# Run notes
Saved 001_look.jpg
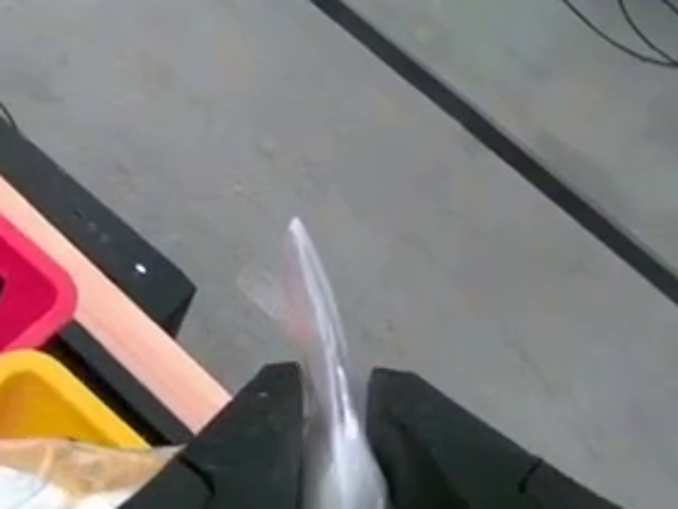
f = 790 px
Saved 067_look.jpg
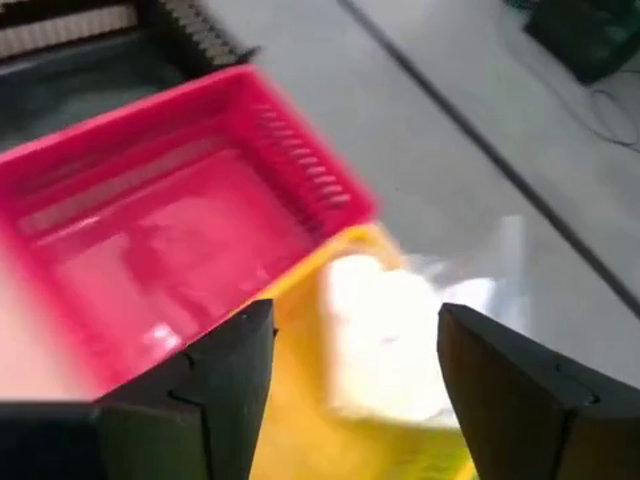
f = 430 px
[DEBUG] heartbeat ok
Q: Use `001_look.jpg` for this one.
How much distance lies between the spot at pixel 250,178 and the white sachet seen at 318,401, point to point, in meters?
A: ~1.36 metres
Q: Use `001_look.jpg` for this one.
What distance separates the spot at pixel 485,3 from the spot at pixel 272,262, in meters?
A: Estimated: 1.12 metres.
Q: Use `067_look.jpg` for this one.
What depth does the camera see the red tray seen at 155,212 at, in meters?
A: 0.24 metres from the camera.
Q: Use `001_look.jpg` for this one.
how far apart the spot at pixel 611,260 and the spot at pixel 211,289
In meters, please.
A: Around 0.90 metres.
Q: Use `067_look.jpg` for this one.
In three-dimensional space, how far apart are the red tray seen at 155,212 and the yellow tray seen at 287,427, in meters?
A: I get 0.14 metres.
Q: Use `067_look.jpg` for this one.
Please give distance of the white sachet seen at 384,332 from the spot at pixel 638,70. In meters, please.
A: ~3.17 metres
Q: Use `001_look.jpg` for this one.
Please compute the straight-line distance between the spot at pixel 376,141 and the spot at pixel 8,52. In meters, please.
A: Best guess: 0.73 metres.
